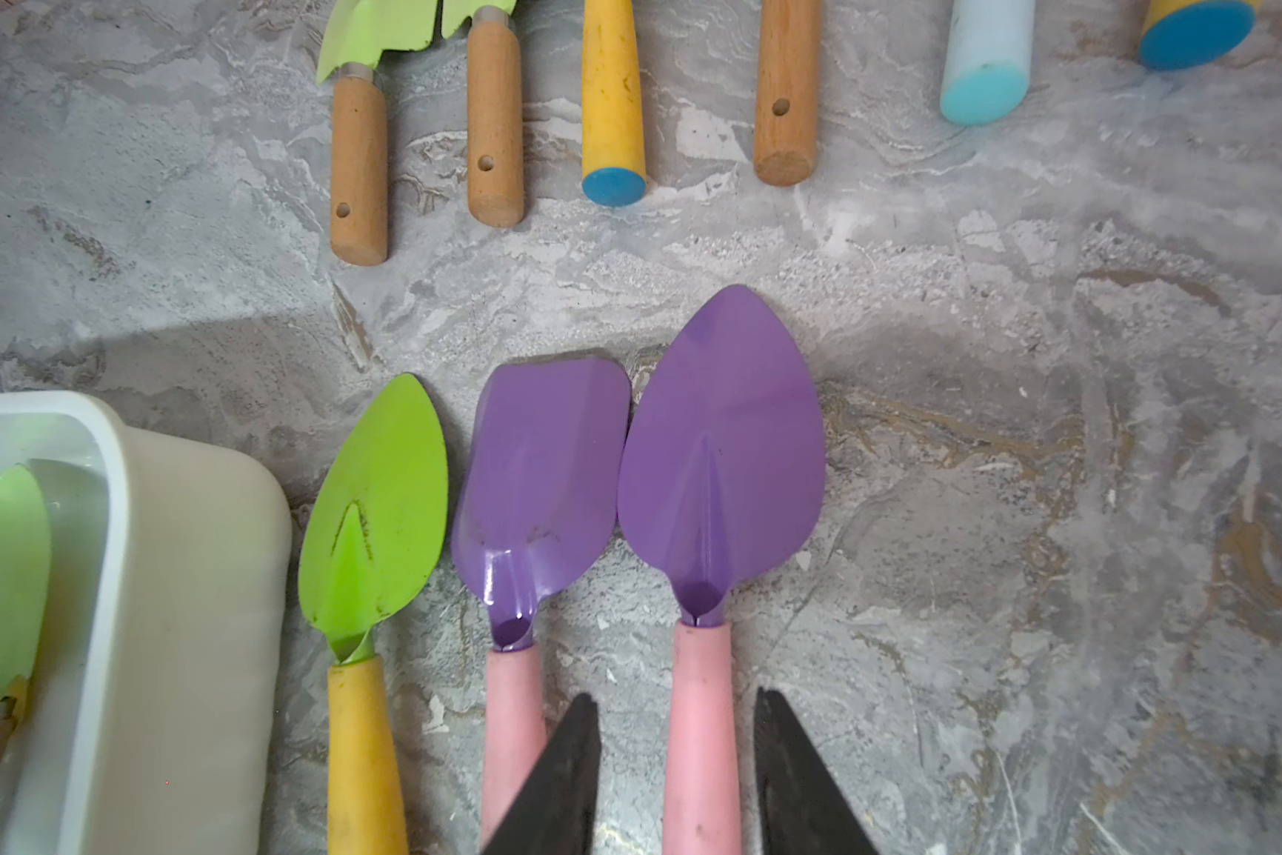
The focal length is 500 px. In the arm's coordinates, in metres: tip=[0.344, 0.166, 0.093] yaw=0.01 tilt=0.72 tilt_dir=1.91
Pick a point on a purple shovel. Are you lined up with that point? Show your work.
Purple shovel: at (723, 461)
Where the gripper would land if lowered straight down: (739, 661)
Error right in the image ≈ -0.002 m
Error up in the image ≈ 0.056 m
Image right, in the arm's axes = (cos(yaw), sin(yaw)) = (cos(0.01), sin(0.01)) = (1.000, 0.010)
Image up, in the arm's axes = (-sin(yaw), cos(yaw)) = (-0.010, 1.000)
Move = error right × image right + error up × image up = -0.002 × (1.000, 0.010) + 0.056 × (-0.010, 1.000) = (-0.003, 0.056) m
Target = tip + move = (0.344, 0.166) + (-0.003, 0.056) = (0.341, 0.222) m
Length of the move = √((-0.003)² + 0.056²) = 0.056 m
Lined up (within 0.02 m)? 0.056 ≥ 0.02, so no
